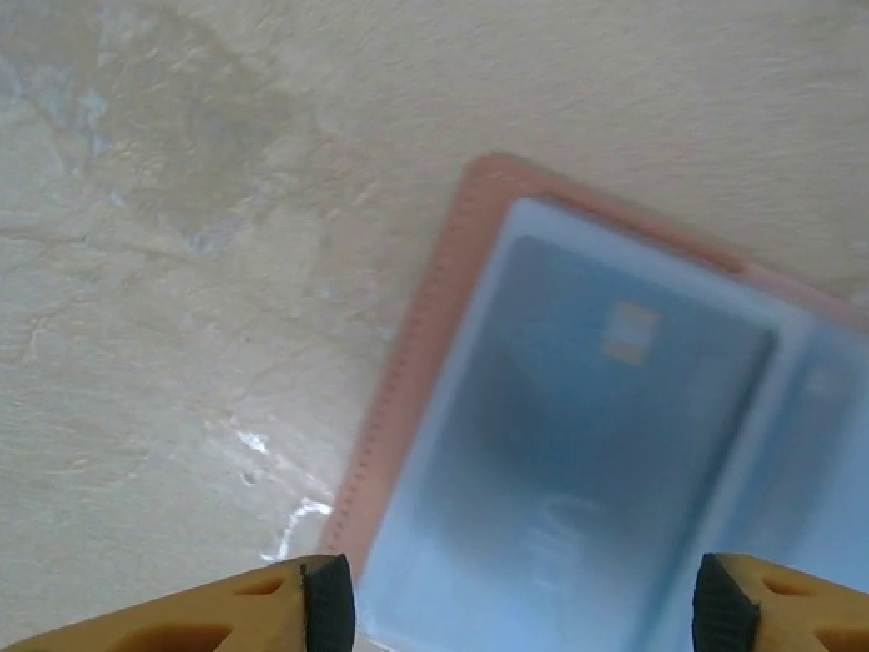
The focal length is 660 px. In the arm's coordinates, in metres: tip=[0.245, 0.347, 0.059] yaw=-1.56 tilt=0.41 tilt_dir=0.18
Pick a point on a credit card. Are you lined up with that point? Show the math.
Credit card: at (572, 436)
Where the gripper would land: (538, 504)
Error right in the picture ≈ 0.007 m
Error up in the picture ≈ 0.014 m
Picture right, in the arm's axes = (cos(yaw), sin(yaw)) = (cos(-1.56), sin(-1.56)) = (0.011, -1.000)
Picture up, in the arm's axes = (-sin(yaw), cos(yaw)) = (1.000, 0.011)
Move = error right × picture right + error up × picture up = 0.007 × (0.011, -1.000) + 0.014 × (1.000, 0.011) = (0.014, -0.007) m
Goal = tip + move = (0.245, 0.347) + (0.014, -0.007) = (0.259, 0.340) m
Distance to move = √(0.014² + (-0.007)²) = 0.016 m
Lined up (within 0.02 m)? 0.016 < 0.02, so yes
